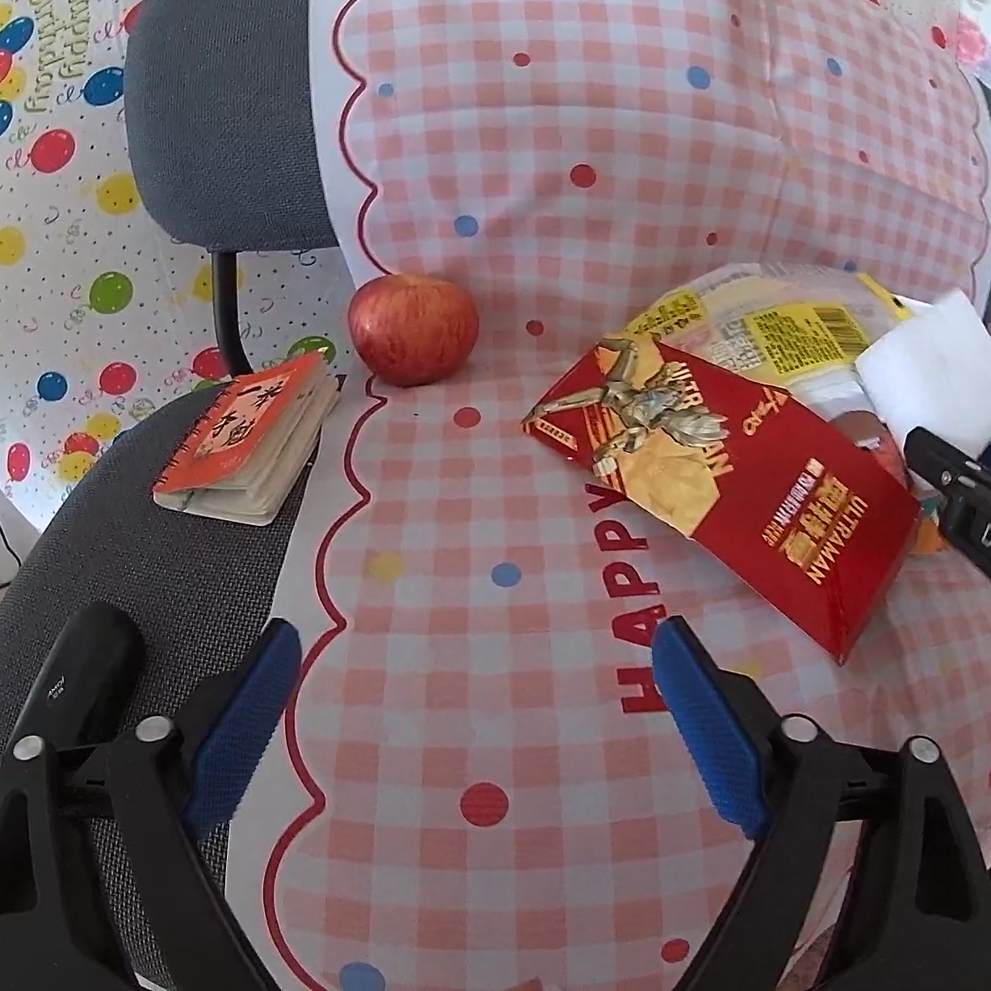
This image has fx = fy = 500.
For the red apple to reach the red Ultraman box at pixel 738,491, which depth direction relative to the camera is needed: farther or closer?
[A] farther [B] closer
B
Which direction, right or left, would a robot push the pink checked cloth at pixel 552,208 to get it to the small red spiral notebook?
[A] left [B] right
A
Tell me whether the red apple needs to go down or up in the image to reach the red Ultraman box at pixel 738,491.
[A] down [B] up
A
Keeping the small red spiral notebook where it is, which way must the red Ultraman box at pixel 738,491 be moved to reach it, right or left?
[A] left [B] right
A
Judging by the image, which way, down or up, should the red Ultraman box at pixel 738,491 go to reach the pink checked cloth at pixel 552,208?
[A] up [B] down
A
